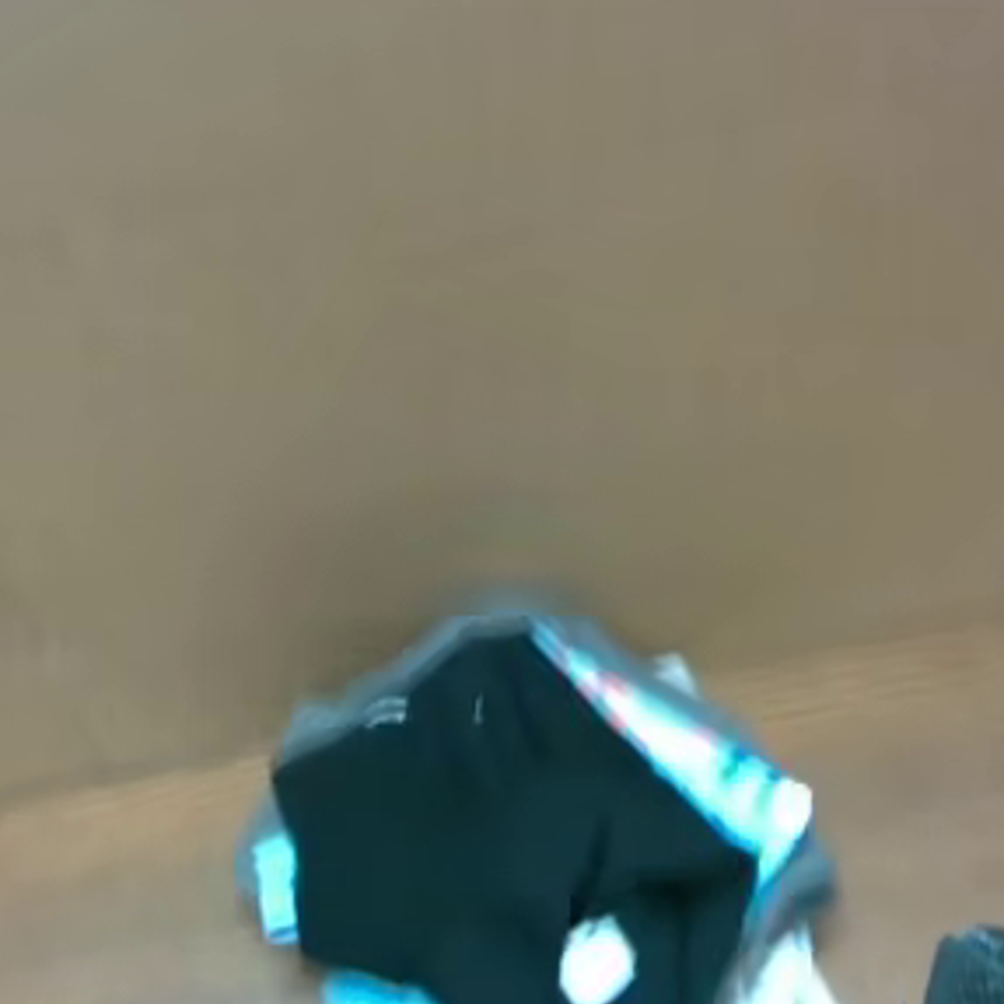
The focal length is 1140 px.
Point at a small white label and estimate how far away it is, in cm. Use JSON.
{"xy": [599, 956], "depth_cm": 49.5}
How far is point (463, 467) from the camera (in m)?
0.592
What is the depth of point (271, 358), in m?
0.521
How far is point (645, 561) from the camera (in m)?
0.669
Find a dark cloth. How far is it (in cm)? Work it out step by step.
Position in the image: (491, 823)
Edges: (407, 980), (635, 753)
Size in the image = sqrt((635 - 407)^2 + (980 - 753)^2) = 322 px
True size ≈ 15.1 cm
Distance = focal length * true size / size in the image = 1140 * 15.1 / 322 = 53.5 cm
